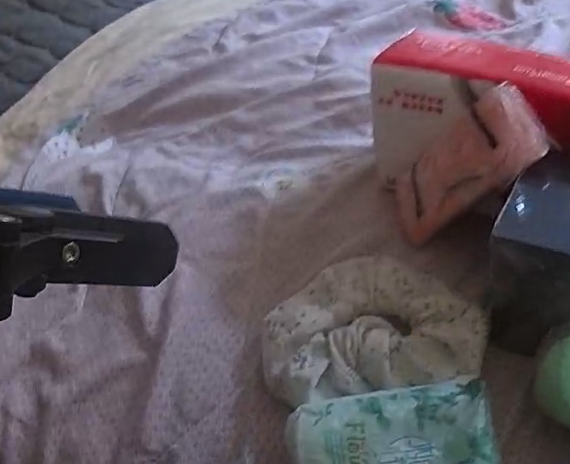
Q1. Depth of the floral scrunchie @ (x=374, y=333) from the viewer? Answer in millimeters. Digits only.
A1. 219

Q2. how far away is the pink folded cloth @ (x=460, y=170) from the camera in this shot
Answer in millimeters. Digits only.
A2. 247

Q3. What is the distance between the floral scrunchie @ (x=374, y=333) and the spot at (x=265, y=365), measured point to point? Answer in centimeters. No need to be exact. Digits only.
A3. 5

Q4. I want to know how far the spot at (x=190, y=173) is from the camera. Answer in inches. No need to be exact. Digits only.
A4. 14

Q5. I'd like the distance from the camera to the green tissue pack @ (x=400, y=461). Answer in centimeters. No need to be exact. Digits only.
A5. 17

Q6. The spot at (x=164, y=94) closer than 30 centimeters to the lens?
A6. no

